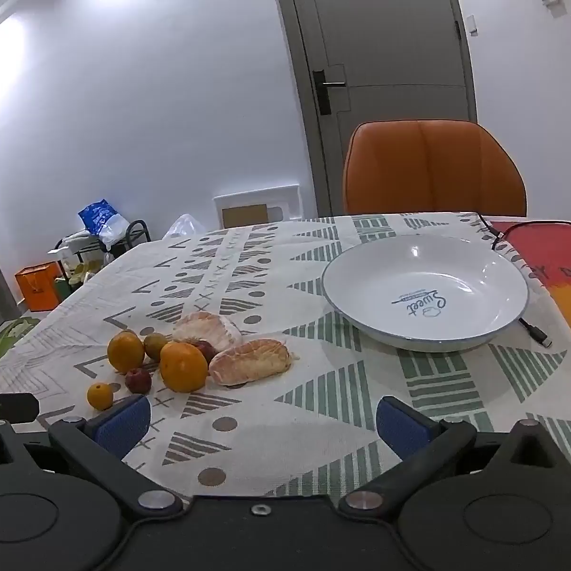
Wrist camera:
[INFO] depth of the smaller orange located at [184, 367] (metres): 0.284
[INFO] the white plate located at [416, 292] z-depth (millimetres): 349
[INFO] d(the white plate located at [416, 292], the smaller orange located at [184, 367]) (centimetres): 24.5
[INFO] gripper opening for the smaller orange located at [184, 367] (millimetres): 43
